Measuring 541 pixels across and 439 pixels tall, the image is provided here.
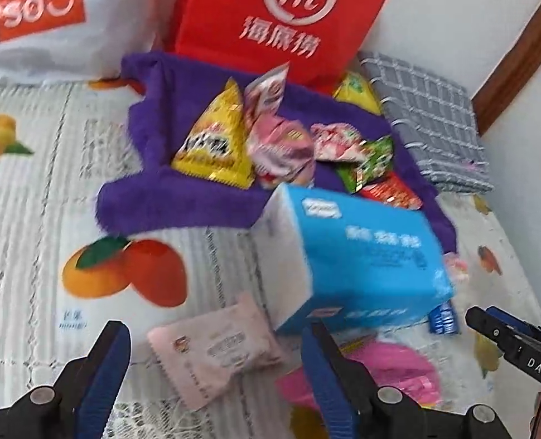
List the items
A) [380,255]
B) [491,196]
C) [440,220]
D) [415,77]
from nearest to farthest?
[380,255]
[440,220]
[415,77]
[491,196]

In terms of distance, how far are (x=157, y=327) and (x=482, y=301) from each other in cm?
39.2

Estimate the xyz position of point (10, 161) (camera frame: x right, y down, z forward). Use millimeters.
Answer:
(-204, -51, 214)

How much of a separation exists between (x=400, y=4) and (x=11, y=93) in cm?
57.3

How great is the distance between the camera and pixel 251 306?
21.5 cm

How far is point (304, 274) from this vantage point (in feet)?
0.652

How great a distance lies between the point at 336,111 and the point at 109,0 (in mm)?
311

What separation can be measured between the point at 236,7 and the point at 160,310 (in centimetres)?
31.6

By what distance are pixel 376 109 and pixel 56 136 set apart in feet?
1.389

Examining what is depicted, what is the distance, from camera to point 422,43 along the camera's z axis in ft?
1.765

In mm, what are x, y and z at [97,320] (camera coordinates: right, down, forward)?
(-100, 59, 176)

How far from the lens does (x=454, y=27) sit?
516mm

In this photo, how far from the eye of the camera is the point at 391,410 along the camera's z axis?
6.9 cm

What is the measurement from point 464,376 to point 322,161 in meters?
0.275

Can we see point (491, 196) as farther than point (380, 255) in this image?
Yes

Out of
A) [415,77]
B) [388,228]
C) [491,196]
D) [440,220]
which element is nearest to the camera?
[388,228]

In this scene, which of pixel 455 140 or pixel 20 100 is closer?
pixel 20 100

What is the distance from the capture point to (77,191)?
22.4 centimetres

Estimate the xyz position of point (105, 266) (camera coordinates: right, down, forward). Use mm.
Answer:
(-105, 30, 199)

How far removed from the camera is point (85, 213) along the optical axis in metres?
0.217

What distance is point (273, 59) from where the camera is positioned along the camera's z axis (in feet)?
1.275

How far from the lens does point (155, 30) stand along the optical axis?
338 mm
